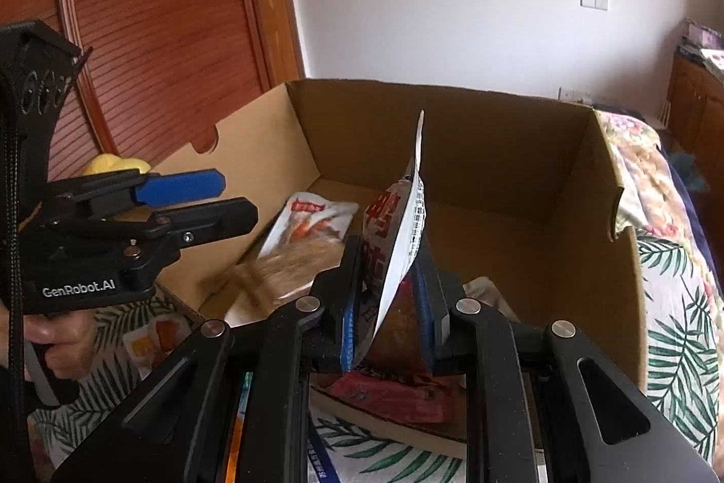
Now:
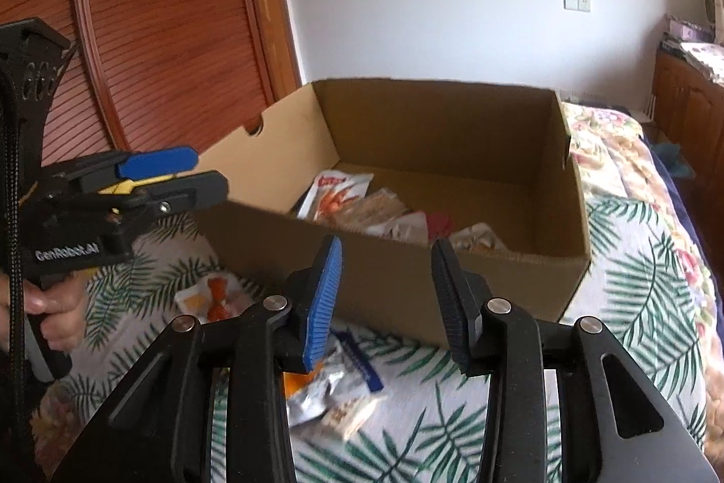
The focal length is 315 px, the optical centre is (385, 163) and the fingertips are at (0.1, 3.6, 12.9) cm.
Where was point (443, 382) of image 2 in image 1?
out of view
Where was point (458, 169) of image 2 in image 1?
[462, 197]
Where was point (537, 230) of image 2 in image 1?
[553, 283]
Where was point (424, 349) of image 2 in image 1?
[395, 445]
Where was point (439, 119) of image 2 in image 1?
[441, 136]
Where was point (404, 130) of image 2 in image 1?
[397, 147]
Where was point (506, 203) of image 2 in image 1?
[517, 245]
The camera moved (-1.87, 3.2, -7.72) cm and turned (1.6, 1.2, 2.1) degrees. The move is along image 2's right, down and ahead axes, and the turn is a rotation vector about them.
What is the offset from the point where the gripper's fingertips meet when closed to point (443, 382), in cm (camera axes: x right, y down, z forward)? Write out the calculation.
In image 1: out of view, so can't triangulate
Depth ~ 18.0 cm
Right of the camera ~ 4.1 cm
Down from the camera ~ 15.5 cm
Offset = (right, down, depth) - fingertips = (4.1, 15.5, 18.0) - (0.1, 3.6, 12.9) = (4.0, 11.9, 5.1) cm
If I closed now, would that point be between the fingertips? no
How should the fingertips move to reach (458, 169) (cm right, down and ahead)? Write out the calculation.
In image 1: (462, 197)
Lens distortion: small
Without the rotation = (462, 197) rotated by (-1.6, -1.2, -2.1) degrees = (457, 203)
Parallax in y = 203 - 169 = 34 px
Pixels from centre = 203 - 163 = 40 px
Depth = (focal length * move down - pixels from centre * move ahead) / parallax = (315 * 3.2 - 40 * (-7.72)) / 34 = (1008 - (-308.8)) / 34 = 1316.8 / 34 = 38.7 cm
Right of the camera ~ 9.2 cm
Down from the camera ~ 0.8 cm
Offset = (right, down, depth) - fingertips = (9.2, 0.8, 38.7) - (0.1, 3.6, 12.9) = (9.1, -2.8, 25.8) cm
If I closed now, would that point be between the fingertips? no
